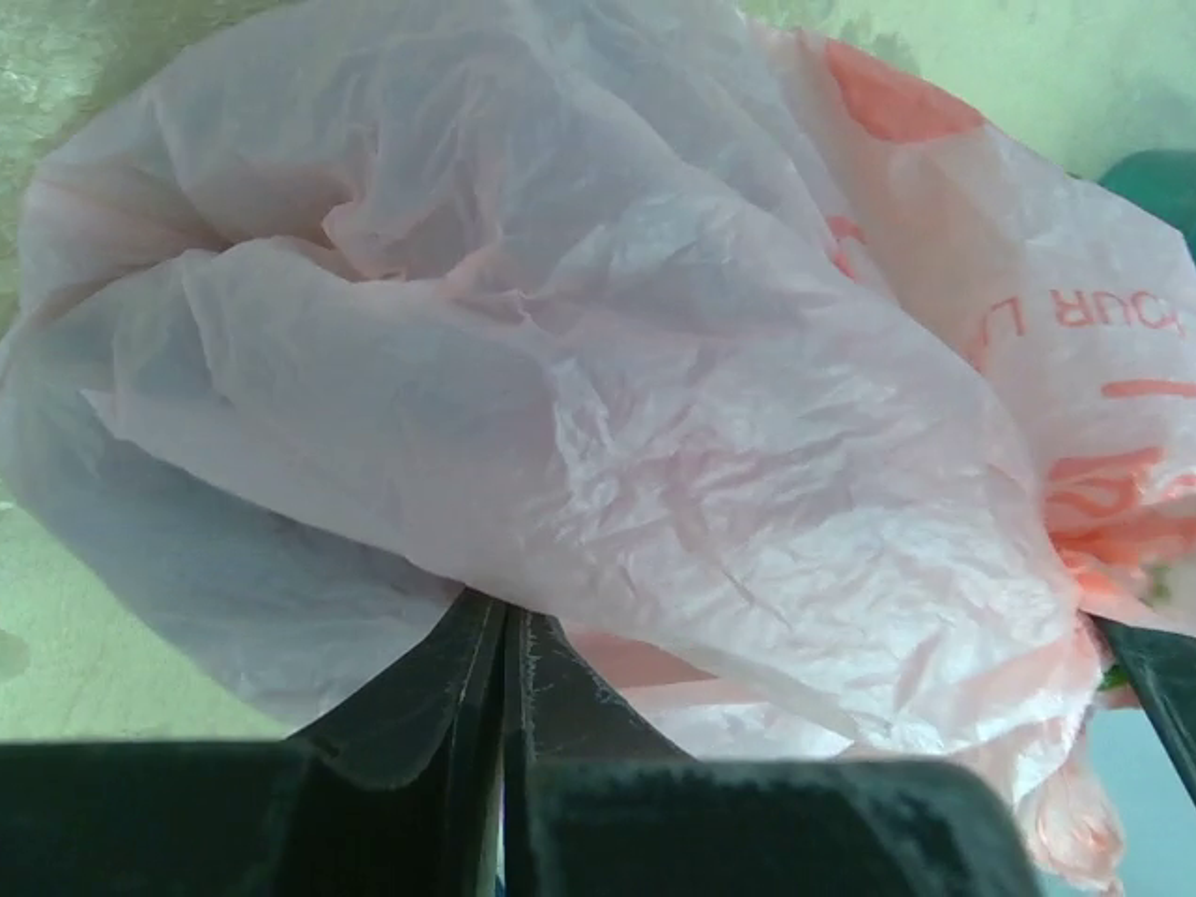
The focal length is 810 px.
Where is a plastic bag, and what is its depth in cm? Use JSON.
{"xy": [582, 299], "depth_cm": 11.3}
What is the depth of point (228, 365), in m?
0.12
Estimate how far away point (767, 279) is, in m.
0.12
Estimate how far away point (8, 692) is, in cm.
19.2
